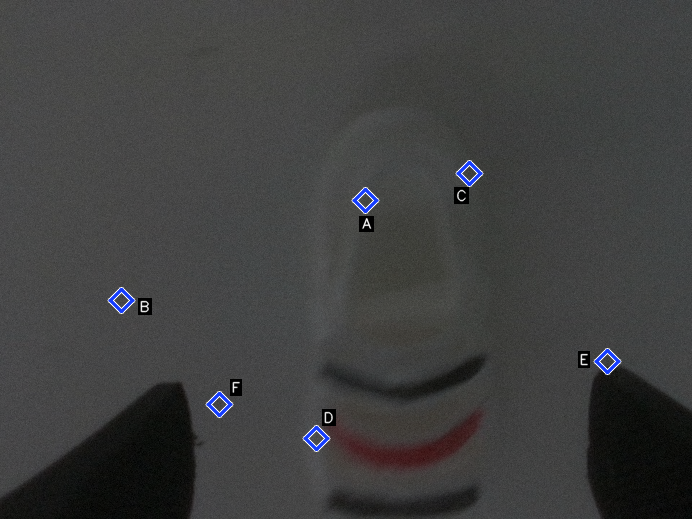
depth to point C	8 in
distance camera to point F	8 in
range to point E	8 in
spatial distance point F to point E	5 in
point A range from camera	8 in
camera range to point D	8 in
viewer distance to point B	8 in
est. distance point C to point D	4 in
